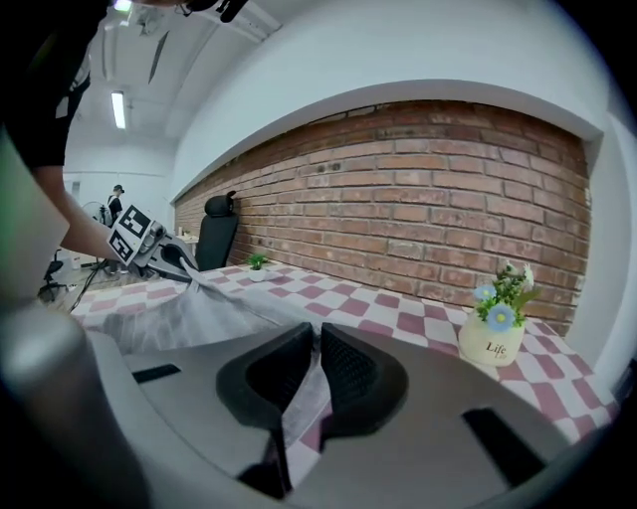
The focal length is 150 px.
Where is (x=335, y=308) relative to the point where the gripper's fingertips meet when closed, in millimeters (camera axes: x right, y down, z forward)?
(47, 90, 250)

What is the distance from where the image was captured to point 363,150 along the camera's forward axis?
487mm

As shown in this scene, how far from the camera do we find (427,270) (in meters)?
0.413

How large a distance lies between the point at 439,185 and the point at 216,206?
1193 millimetres

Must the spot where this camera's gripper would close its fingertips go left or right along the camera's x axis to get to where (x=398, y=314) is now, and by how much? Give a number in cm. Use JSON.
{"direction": "right", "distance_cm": 20.4}

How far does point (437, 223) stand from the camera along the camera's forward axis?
38.8 cm

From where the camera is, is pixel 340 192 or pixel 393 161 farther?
pixel 340 192

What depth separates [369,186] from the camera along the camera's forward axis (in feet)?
1.627

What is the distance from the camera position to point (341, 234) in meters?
0.565

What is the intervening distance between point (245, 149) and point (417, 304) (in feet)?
3.872

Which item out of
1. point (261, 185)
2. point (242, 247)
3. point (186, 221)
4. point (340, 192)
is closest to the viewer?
point (340, 192)

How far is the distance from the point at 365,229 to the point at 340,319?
1.071 ft

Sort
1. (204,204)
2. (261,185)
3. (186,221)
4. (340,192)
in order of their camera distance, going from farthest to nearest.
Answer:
(186,221)
(204,204)
(261,185)
(340,192)

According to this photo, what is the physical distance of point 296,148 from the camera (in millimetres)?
651

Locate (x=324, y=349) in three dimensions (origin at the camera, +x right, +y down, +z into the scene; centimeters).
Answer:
(0.4, 7.1, 9.7)

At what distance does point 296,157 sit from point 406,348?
31.21 inches

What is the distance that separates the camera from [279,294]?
0.406 meters

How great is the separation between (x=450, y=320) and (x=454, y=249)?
212 millimetres

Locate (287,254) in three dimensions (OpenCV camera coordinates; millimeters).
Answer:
(-160, 14, 729)

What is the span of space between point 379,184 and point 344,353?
1.732 feet

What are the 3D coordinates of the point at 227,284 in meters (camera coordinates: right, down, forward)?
(-0.293, 0.107, 0.428)

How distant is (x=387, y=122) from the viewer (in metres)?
0.422

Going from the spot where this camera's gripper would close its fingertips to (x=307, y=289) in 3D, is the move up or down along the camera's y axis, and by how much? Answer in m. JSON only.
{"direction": "down", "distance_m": 0.068}

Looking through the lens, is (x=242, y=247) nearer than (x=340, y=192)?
No

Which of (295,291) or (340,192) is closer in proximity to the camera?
(295,291)

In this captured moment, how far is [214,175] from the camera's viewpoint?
1213 millimetres

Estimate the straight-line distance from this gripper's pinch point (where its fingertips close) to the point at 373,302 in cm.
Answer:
34.1
